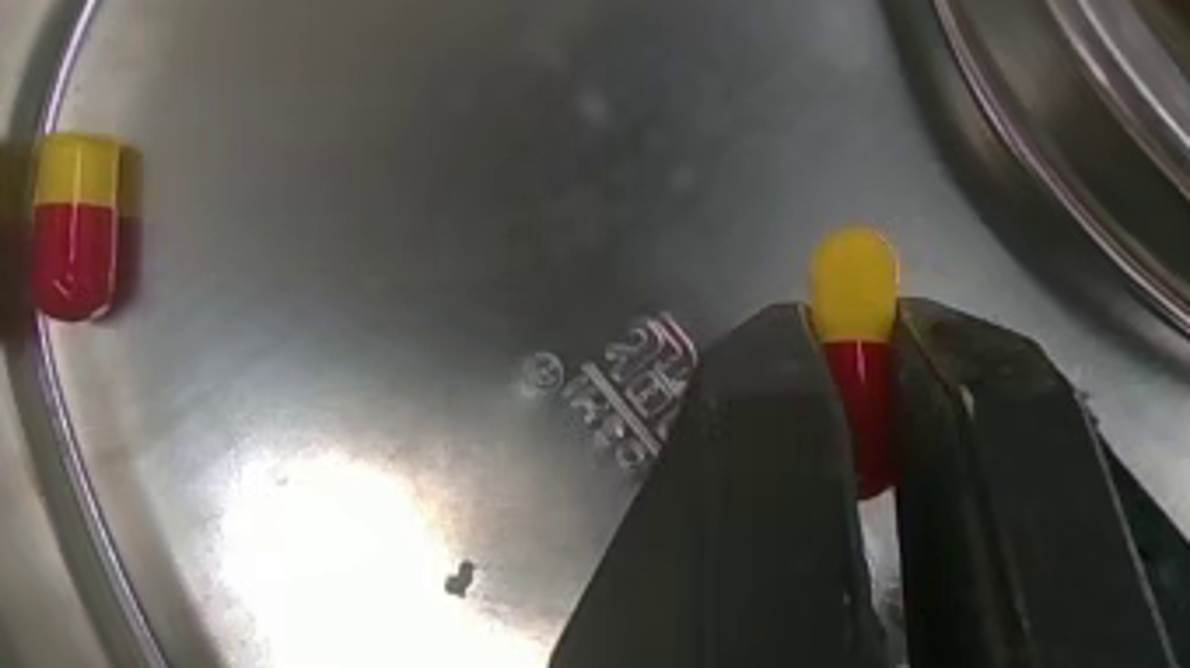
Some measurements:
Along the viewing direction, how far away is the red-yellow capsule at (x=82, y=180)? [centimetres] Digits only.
12.8

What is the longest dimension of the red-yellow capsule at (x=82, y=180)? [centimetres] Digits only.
1.7

